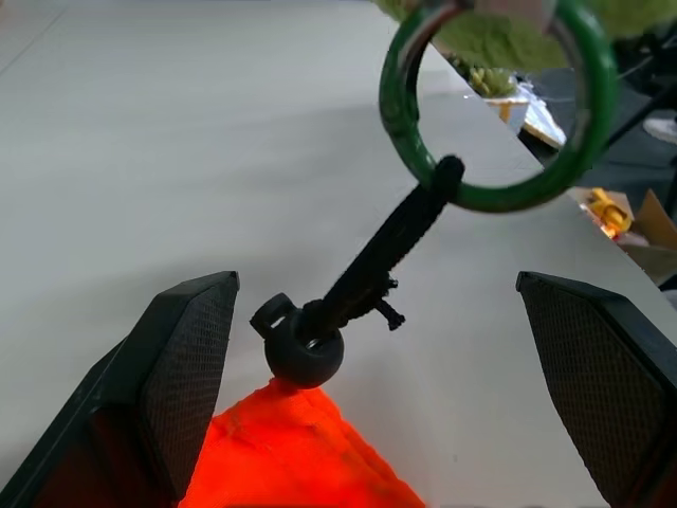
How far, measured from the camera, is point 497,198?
0.083 m

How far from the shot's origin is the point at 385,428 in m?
0.131

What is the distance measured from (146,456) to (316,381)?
54 millimetres

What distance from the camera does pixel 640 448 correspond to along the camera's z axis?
61 mm

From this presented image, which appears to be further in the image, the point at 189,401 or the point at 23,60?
the point at 23,60

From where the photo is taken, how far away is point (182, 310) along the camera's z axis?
7.2 cm

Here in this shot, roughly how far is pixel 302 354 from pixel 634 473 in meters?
0.070

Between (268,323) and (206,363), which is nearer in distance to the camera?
(206,363)

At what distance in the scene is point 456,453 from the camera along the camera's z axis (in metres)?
0.126

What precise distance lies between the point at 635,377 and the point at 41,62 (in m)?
0.442

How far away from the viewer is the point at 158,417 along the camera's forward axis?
62 mm

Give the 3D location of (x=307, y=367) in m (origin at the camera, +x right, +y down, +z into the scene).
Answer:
(-0.008, 0.029, 0.107)

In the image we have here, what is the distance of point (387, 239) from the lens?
0.087 m

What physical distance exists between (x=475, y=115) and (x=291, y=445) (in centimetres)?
26.9

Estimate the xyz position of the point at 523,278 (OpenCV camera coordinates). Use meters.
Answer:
(0.046, 0.006, 0.104)

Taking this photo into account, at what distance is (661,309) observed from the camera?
0.575 feet
